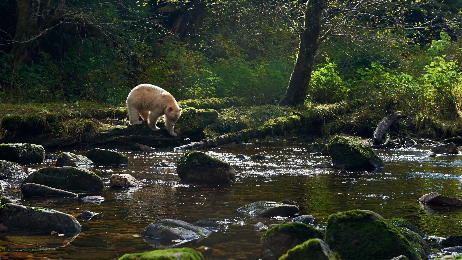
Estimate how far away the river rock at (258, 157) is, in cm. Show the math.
Edge pixels: (250, 157), (267, 157)
Actual size ~ 40.1 cm
Size in pixels = 267 - 250 = 17 px
Focal length ~ 400 px
Depth = focal length * actual size / size in pixels = 400 * 40.1 / 17 = 943.5 cm
